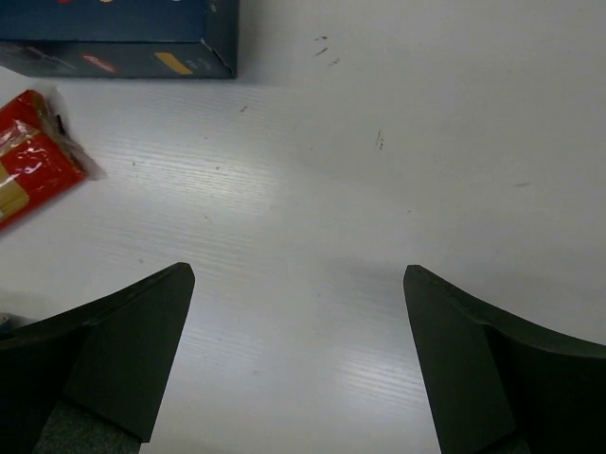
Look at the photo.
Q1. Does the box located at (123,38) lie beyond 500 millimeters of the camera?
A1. No.

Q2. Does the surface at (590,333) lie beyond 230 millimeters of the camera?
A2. Yes.

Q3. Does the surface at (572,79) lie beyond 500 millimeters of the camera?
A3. No.

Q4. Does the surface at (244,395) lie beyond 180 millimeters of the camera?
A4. Yes.

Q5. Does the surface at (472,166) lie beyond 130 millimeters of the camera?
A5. Yes.

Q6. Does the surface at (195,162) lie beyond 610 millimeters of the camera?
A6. No.

